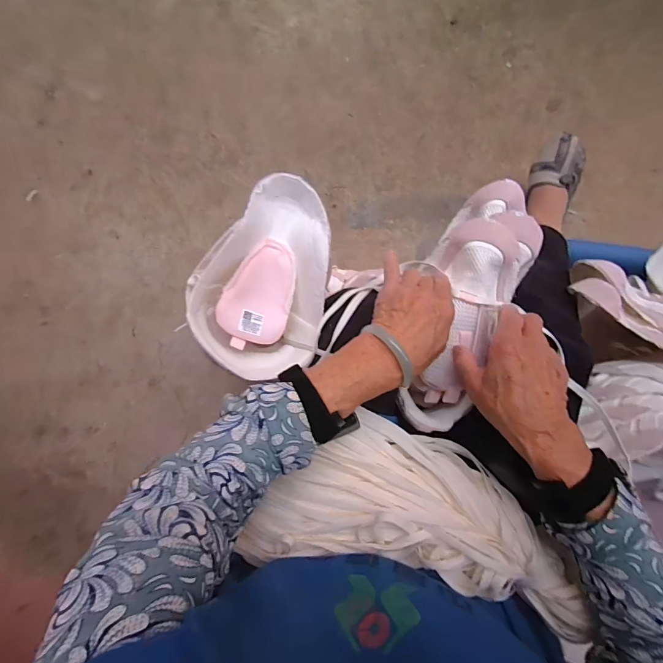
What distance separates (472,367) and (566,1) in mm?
924

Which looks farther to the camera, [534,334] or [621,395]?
[621,395]

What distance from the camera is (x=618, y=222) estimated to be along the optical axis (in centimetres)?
80.9

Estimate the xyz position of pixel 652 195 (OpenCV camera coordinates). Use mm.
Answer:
(648, -275, 771)

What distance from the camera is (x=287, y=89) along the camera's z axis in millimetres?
877

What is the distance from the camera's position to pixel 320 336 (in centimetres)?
43.4

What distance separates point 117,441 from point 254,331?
634mm

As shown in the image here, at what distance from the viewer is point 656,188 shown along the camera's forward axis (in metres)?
0.766

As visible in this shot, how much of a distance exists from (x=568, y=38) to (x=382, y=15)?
1.334 ft

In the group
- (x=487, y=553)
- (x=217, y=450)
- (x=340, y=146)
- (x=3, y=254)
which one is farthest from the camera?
(x=3, y=254)

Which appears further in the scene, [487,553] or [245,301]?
[245,301]

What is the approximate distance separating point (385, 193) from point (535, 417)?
63.7 cm

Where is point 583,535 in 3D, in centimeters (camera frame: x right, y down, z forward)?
(19.2, 15.6, 29.2)

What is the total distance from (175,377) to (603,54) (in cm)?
116.7

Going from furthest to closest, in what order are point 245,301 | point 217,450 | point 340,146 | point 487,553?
point 340,146, point 245,301, point 487,553, point 217,450

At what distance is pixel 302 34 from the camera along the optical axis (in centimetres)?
89.5

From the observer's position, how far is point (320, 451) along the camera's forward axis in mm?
384

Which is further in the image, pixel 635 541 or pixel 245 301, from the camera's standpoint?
pixel 245 301

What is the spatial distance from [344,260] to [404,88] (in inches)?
15.94

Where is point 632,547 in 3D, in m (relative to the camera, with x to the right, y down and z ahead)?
(0.222, 0.159, 0.282)

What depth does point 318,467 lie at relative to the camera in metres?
0.382

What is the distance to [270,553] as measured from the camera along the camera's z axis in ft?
1.214

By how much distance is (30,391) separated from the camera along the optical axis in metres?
0.904
